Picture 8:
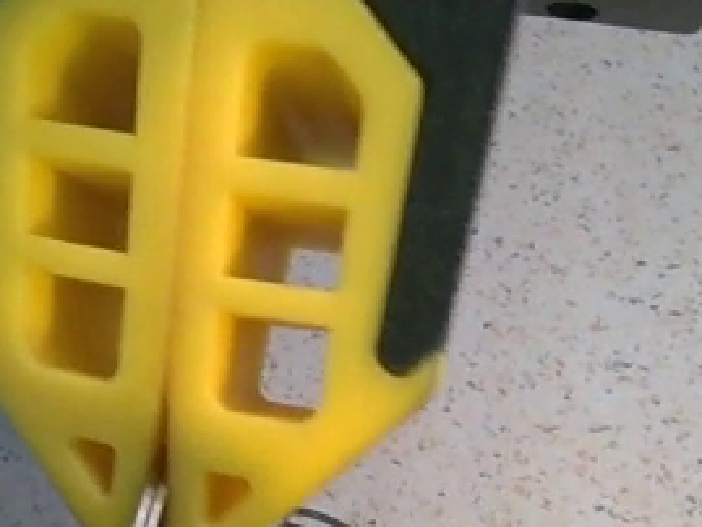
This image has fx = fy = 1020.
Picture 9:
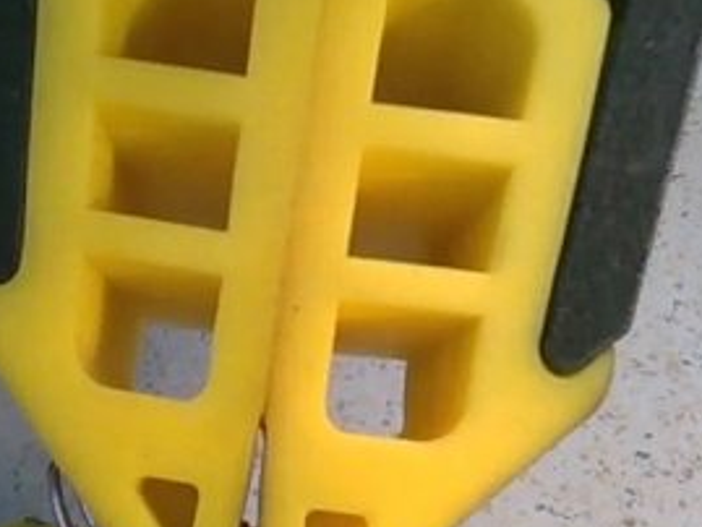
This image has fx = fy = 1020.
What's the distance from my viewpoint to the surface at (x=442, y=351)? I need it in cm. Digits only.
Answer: 8.8
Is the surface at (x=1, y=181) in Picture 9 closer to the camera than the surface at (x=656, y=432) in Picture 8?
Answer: Yes.
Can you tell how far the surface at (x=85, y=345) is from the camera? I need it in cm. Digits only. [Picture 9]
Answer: 7.9
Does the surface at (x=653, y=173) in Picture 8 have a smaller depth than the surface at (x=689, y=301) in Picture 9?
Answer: No.
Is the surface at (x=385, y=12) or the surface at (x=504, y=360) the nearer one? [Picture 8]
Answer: surface at (x=385, y=12)
